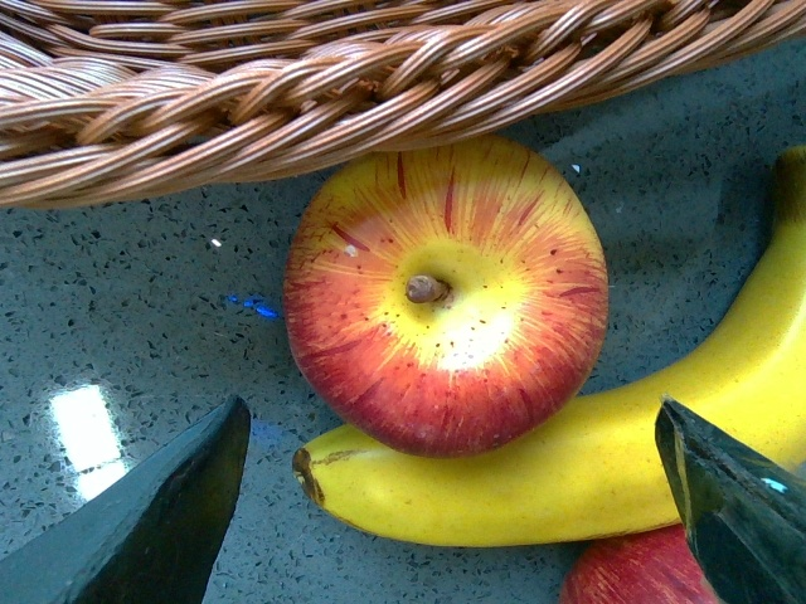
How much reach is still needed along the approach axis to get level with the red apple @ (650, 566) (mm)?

6 mm

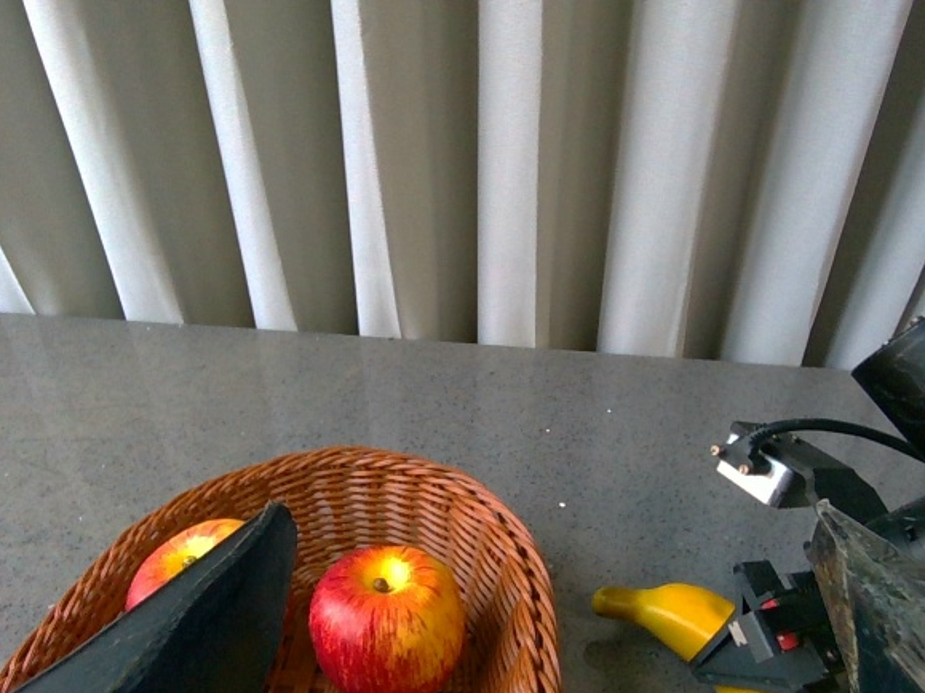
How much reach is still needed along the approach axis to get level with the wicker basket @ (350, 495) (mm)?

240 mm

